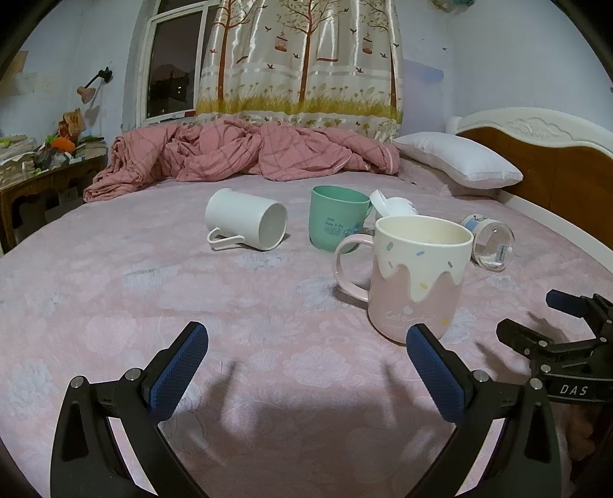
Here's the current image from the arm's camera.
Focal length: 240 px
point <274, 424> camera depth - 11.0 cm
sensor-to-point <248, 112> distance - 108.8 cm
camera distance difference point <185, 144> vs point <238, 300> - 67.3 cm
